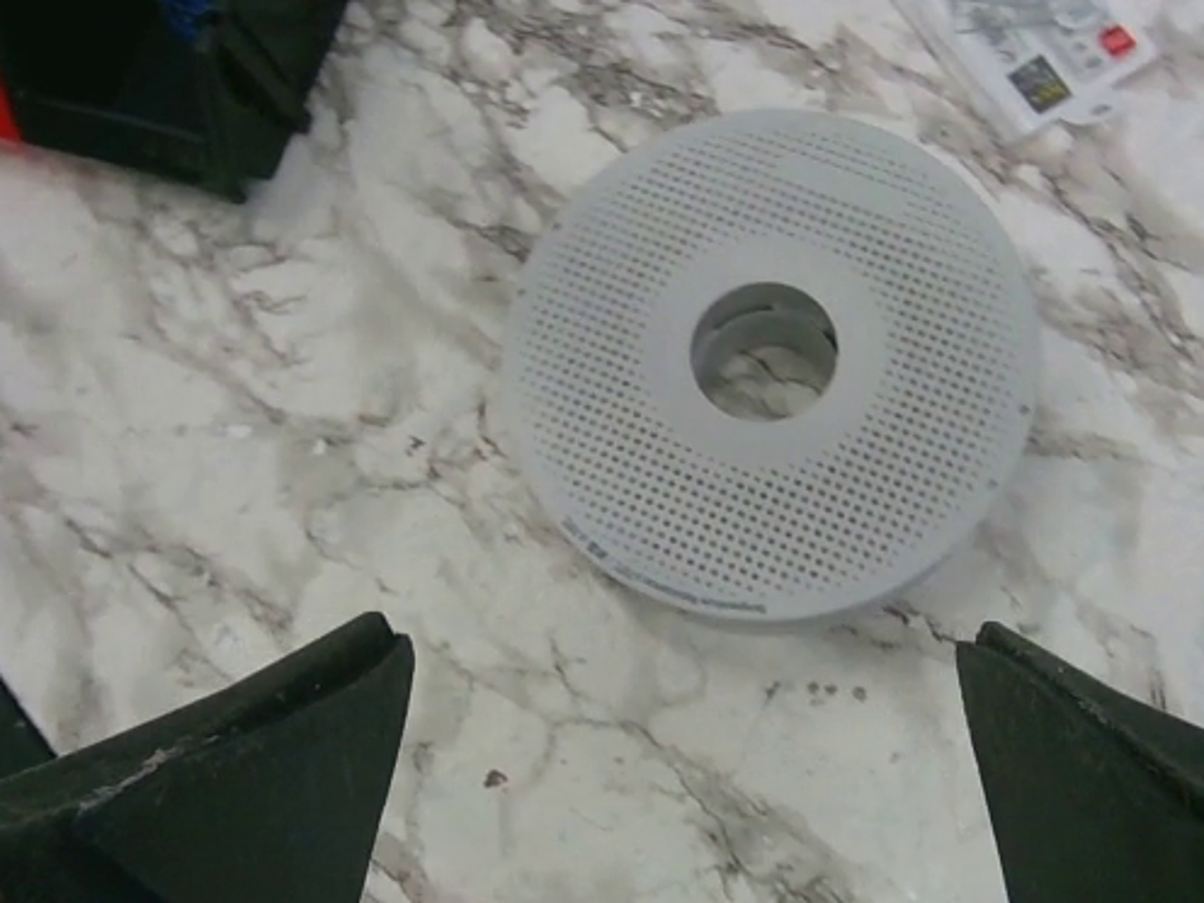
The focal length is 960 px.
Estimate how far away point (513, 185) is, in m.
0.454
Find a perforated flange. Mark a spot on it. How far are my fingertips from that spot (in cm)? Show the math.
Where the fingertips would meet: at (678, 646), depth ≈ 14.9 cm
Perforated flange: at (792, 229), depth ≈ 36.1 cm
Forward = object depth - fingertip depth = 36.1 - 14.9 = 21.2 cm
Right of the fingertips ≈ 3.5 cm
Down from the fingertips ≈ -13.0 cm
Distance = sqrt(forward^2 + right^2 + down^2) = sqrt(21.2^2 + 3.5^2 + (-13.0)^2) = 25.1 cm
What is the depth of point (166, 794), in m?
0.086
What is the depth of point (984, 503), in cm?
33.3
